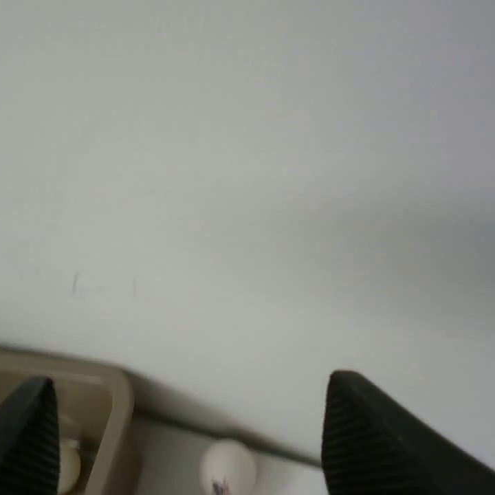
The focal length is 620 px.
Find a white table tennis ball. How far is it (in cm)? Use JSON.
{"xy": [227, 471], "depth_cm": 40.8}
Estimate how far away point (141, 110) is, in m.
0.185
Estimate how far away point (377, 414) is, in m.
0.096
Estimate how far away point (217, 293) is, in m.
0.274
